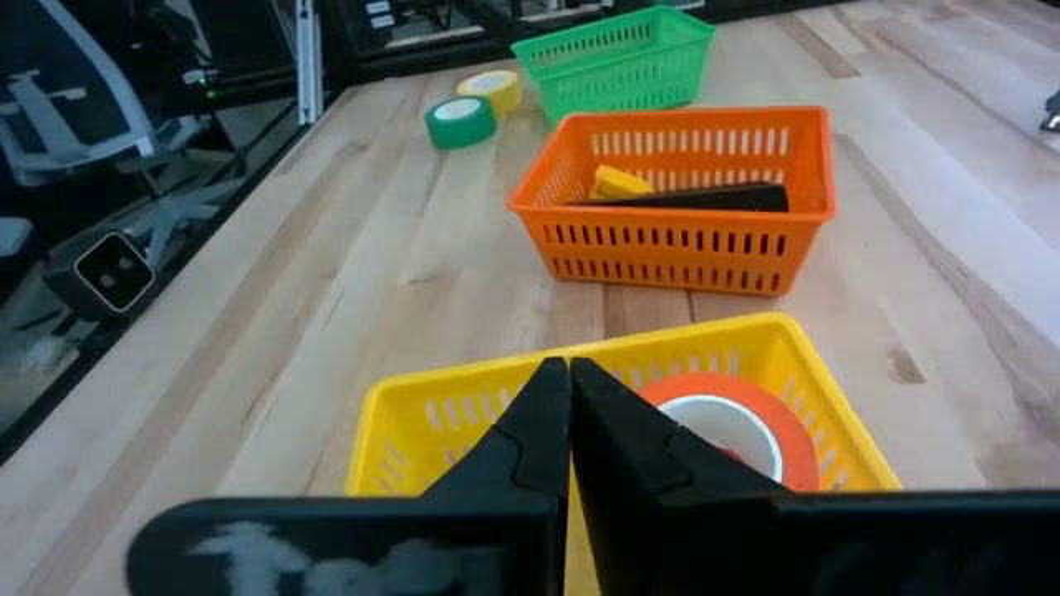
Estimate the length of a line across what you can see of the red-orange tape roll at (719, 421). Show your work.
Real size ≈ 4.7 cm
Edge pixels: (673, 377), (816, 464)
Size in the image = sqrt((816 - 673)^2 + (464 - 377)^2) = 167 px
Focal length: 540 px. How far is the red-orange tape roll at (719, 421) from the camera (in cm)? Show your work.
Depth = focal length * real size / size in the image = 540 * 4.7 / 167 = 15.2 cm
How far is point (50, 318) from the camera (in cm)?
194.1
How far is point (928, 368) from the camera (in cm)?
22.1
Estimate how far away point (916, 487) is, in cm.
18.6
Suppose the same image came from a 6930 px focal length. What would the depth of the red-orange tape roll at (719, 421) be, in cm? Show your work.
Depth = focal length * real size / size in the image = 6930 * 4.7 / 167 = 195.0 cm
